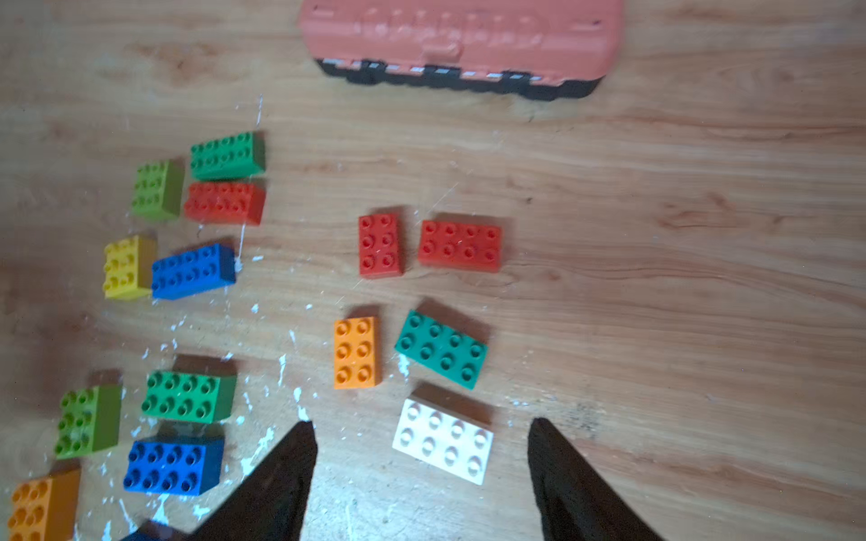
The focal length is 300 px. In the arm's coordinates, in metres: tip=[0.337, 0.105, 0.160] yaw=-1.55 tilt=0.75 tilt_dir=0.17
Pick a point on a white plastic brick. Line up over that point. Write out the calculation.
White plastic brick: pixel (434, 436)
Spot straight below the gripper: (451, 391)
Gap right in the picture ~ -0.012 m
Gap up in the picture ~ -0.026 m
Picture right, in the arm's axes = (cos(yaw), sin(yaw)) = (cos(-1.55), sin(-1.55)) = (0.021, -1.000)
Picture up, in the arm's axes = (-sin(yaw), cos(yaw)) = (1.000, 0.021)
Move = gap right * picture right + gap up * picture up = -0.012 * (0.021, -1.000) + (-0.026) * (1.000, 0.021) = (-0.026, 0.011) m
New position = tip + move = (0.337, 0.105) + (-0.026, 0.011) = (0.311, 0.116) m
Distance to move = sqrt((-0.026)**2 + 0.011**2) = 0.028 m
Already lined up (within 0.02 m)? 0.028 >= 0.02, so no
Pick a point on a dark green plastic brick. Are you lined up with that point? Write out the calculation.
Dark green plastic brick: pixel (185, 397)
Spot straight below the gripper: (451, 391)
Gap right in the picture ~ -0.209 m
Gap up in the picture ~ -0.007 m
Picture right, in the arm's axes = (cos(yaw), sin(yaw)) = (cos(-1.55), sin(-1.55)) = (0.021, -1.000)
Picture up, in the arm's axes = (-sin(yaw), cos(yaw)) = (1.000, 0.021)
Move = gap right * picture right + gap up * picture up = -0.209 * (0.021, -1.000) + (-0.007) * (1.000, 0.021) = (-0.011, 0.209) m
New position = tip + move = (0.337, 0.105) + (-0.011, 0.209) = (0.326, 0.314) m
Distance to move = sqrt((-0.011)**2 + 0.209**2) = 0.209 m
Lined up (within 0.02 m)? 0.209 >= 0.02, so no
